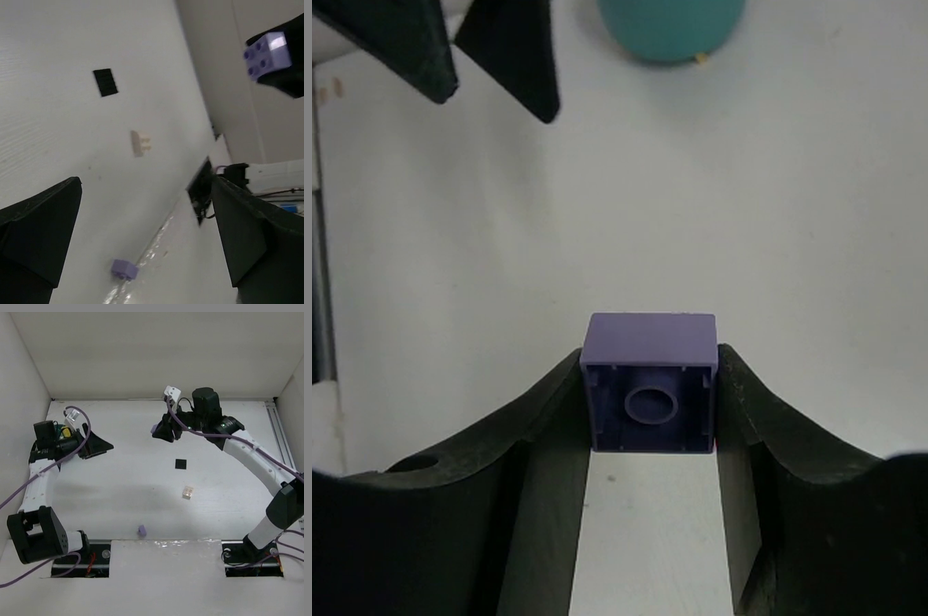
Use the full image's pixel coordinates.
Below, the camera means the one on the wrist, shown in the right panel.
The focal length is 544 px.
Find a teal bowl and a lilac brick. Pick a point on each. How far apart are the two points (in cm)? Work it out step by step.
Teal bowl: pixel (669, 6), depth ≈ 45.6 cm
Lilac brick: pixel (650, 396), depth ≈ 13.1 cm
Offset across the image ≈ 26.7 cm
Depth offset = 45.6 − 13.1 = 32.5 cm
Straight-line distance = √(offset across the image² + depth offset²) = √(26.7² + 32.5²) = 42.1 cm
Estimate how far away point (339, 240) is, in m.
0.51
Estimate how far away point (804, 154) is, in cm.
48.3
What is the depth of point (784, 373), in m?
0.42
